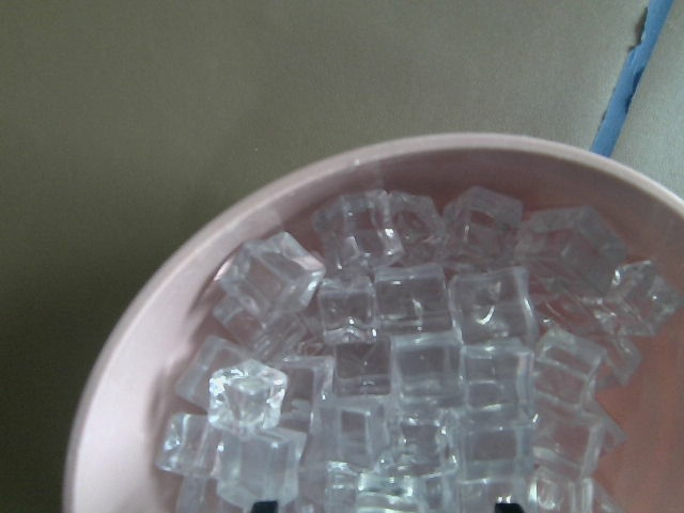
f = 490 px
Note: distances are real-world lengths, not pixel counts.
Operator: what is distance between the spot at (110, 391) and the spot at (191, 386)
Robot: Roughly 5.0 centimetres in a straight line.
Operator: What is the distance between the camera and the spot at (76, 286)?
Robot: It's about 21.2 centimetres away.
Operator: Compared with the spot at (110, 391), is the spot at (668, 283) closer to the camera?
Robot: No
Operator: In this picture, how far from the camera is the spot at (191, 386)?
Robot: Somewhere near 17.2 centimetres.
